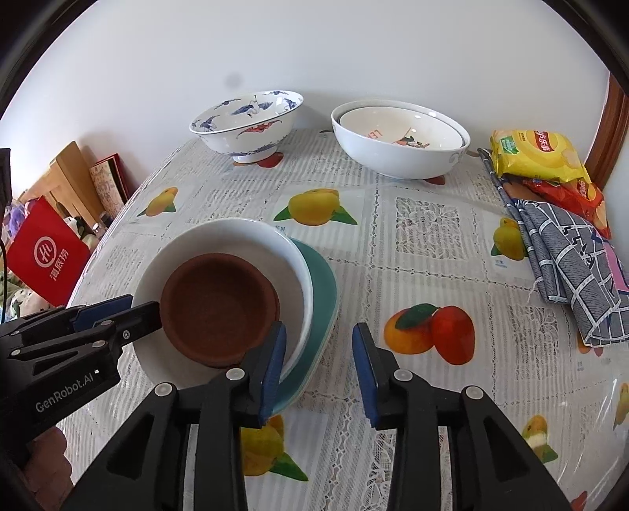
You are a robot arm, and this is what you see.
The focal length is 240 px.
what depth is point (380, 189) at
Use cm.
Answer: 27.1
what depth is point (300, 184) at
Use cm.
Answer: 29.7
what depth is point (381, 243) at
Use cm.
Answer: 23.6
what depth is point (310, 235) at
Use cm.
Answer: 24.7
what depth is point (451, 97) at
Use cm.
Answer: 30.5
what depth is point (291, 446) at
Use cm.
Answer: 13.9
